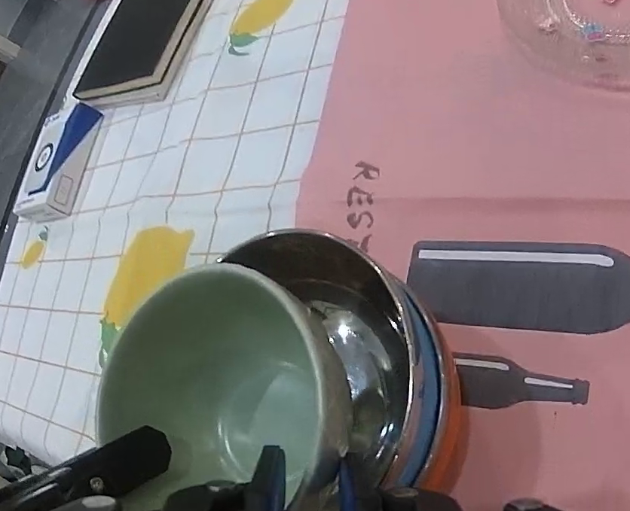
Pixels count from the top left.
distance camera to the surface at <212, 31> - 48.6cm
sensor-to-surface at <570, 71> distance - 28.2cm
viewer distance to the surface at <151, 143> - 47.5cm
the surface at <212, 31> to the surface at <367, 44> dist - 18.1cm
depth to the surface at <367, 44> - 37.3cm
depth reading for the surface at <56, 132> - 53.3cm
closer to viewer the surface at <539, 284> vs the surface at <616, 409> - The surface at <616, 409>
